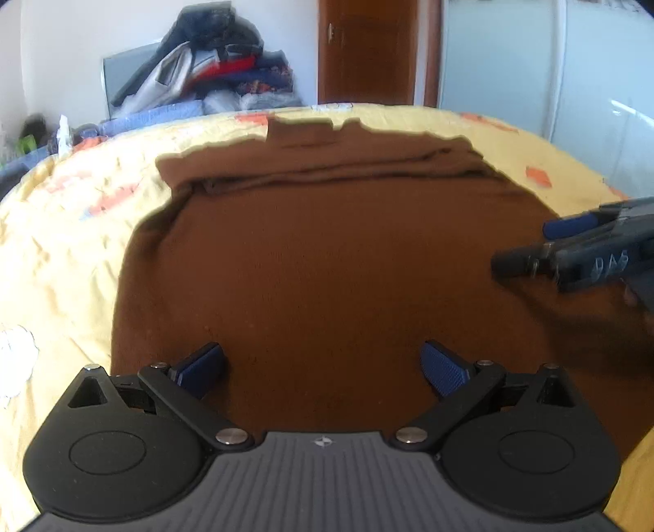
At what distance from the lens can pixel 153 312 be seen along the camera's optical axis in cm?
15.6

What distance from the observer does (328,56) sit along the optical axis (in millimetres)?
1977

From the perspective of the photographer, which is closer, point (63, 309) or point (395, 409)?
point (395, 409)

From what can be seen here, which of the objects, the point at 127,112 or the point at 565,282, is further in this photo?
the point at 127,112

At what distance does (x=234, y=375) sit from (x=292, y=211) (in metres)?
0.147

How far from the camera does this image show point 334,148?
0.354 metres

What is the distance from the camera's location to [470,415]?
6.9cm

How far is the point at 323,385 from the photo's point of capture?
131 millimetres

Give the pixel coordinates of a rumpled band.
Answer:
(327,164)

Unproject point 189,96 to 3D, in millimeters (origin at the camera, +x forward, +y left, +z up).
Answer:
(1525, 817, 1089)

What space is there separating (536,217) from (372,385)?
10.11 inches

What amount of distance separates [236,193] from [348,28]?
8.116 feet

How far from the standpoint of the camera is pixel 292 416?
120 millimetres

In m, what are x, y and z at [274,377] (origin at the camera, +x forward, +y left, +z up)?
(0.133, 0.022, -0.047)

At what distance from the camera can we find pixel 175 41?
1.319m

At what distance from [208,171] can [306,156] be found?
0.111 metres

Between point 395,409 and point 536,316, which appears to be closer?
point 395,409

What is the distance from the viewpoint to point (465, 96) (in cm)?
115.5
